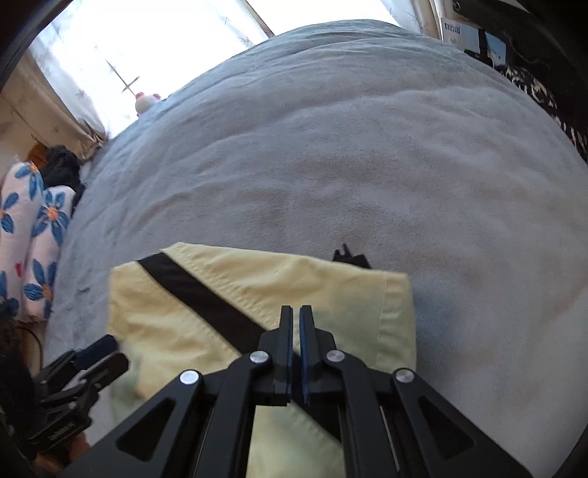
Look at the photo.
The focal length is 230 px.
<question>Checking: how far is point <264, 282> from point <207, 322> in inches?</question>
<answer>About 2.1 in.</answer>
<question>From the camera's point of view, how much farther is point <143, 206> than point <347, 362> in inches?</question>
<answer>Looks like 9.7 in.</answer>
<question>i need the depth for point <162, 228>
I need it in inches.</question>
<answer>Its depth is about 10.7 in.</answer>
